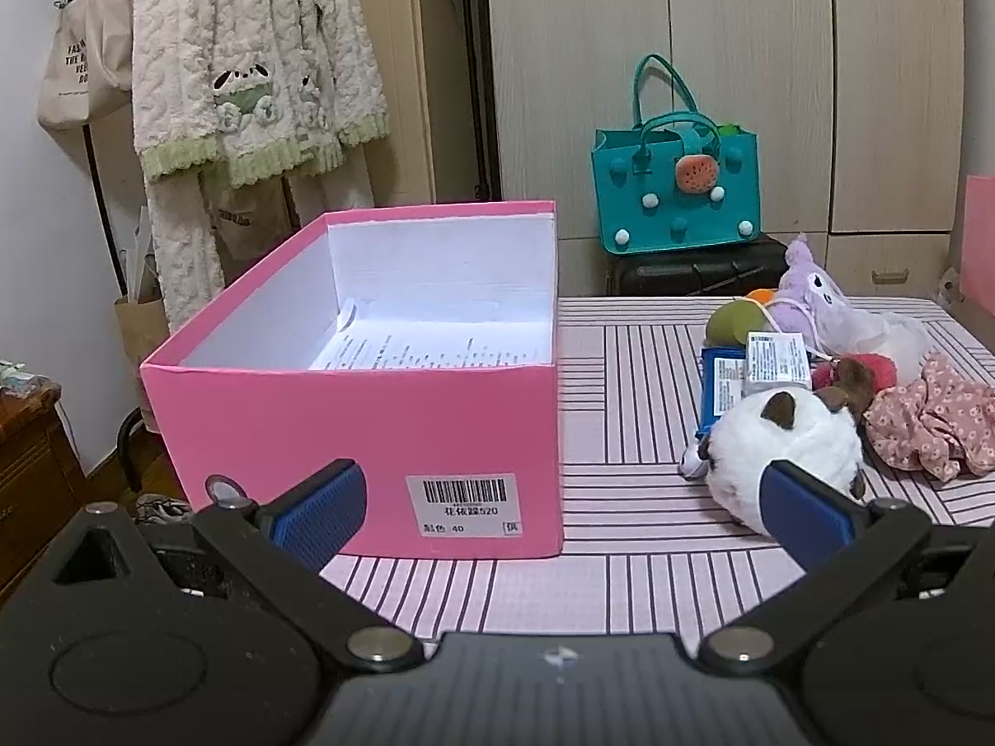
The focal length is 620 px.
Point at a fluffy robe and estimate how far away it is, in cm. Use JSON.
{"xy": [246, 44], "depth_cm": 80.5}
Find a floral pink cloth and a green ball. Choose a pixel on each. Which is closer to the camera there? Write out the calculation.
Floral pink cloth: at (942, 419), depth ~ 30.0 cm
Green ball: at (732, 325), depth ~ 44.3 cm
Depths: 30.0 < 44.3
Answer: floral pink cloth
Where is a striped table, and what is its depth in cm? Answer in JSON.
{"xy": [617, 580], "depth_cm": 26.5}
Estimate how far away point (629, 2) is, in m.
1.031
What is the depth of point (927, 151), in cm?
111.9
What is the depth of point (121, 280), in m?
1.200
